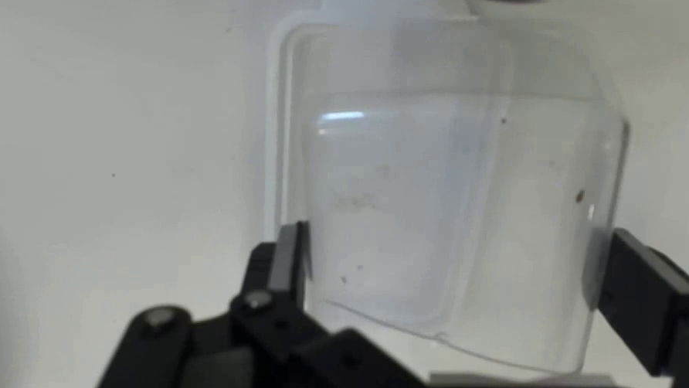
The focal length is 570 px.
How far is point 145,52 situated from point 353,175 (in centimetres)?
11.0

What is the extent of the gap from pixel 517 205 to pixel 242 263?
0.15 meters

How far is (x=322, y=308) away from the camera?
261 millimetres

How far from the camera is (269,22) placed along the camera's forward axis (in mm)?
245

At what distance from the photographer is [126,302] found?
1.058 ft

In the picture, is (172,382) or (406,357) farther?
(406,357)

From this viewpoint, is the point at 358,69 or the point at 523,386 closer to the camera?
the point at 523,386

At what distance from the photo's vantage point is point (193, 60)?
254 mm

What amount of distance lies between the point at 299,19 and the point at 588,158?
0.13 metres

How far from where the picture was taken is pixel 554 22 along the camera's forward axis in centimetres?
23.9

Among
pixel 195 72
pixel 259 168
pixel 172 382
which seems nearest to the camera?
pixel 172 382

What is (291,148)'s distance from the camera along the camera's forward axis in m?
0.27

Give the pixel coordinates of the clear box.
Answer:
(539,161)

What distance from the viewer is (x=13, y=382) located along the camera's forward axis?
14.14 inches

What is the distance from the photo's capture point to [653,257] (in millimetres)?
138

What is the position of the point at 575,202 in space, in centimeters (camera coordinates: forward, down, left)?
(22.7, 0.4, -9.2)

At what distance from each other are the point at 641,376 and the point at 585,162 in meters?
0.17

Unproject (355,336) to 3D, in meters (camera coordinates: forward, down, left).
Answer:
(0.100, 0.025, -0.002)
